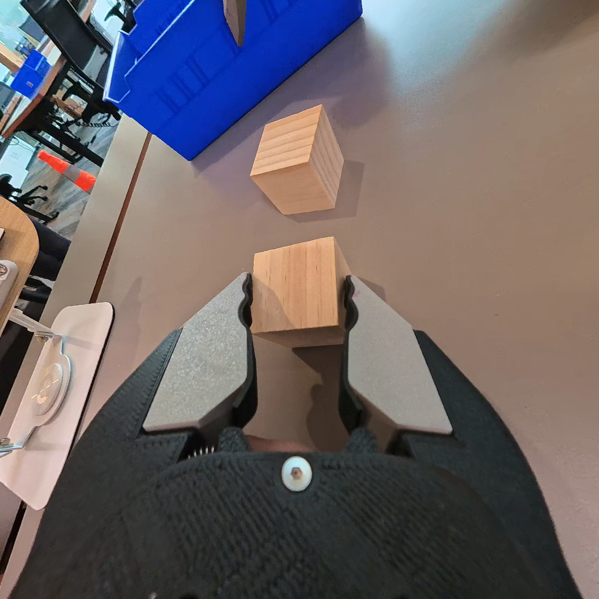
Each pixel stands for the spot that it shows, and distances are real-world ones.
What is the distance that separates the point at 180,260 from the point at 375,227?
0.714ft

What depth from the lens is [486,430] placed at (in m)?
0.06

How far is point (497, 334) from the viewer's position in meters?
0.13

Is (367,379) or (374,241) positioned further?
(374,241)

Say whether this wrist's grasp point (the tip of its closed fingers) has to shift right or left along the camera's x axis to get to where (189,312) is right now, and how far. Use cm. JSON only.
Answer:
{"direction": "left", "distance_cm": 11.0}

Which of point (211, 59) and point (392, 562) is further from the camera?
point (211, 59)

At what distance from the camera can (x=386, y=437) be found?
65 millimetres

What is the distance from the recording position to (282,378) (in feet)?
0.59

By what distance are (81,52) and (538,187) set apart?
3.23 meters

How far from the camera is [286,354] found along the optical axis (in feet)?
0.61

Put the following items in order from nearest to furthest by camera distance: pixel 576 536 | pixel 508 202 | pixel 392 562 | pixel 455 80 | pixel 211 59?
pixel 392 562
pixel 576 536
pixel 508 202
pixel 455 80
pixel 211 59

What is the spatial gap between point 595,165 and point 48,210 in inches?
204.81

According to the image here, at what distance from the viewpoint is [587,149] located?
13.8cm

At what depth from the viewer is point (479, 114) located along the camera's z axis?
0.17 metres

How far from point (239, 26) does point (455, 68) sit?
7.79 inches

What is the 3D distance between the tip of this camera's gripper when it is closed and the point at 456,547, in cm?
12.7

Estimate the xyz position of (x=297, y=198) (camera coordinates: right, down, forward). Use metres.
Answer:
(-0.002, -0.082, 0.205)

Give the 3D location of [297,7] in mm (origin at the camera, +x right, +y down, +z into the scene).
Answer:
(-2, -284, 244)

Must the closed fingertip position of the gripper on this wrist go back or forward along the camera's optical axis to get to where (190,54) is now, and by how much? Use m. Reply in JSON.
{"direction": "forward", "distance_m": 0.100}

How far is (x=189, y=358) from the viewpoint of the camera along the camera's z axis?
0.08 meters

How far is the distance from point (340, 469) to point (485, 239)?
15.7 cm

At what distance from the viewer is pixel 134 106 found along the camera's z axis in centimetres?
27.8

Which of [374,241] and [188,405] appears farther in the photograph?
[374,241]

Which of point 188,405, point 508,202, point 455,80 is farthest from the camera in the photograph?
point 455,80

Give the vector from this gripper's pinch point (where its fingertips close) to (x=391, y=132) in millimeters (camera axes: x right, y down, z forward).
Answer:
(75, -122, 52)

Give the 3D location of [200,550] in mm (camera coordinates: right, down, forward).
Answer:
(-16, 40, 41)

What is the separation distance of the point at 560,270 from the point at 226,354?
16.6 cm
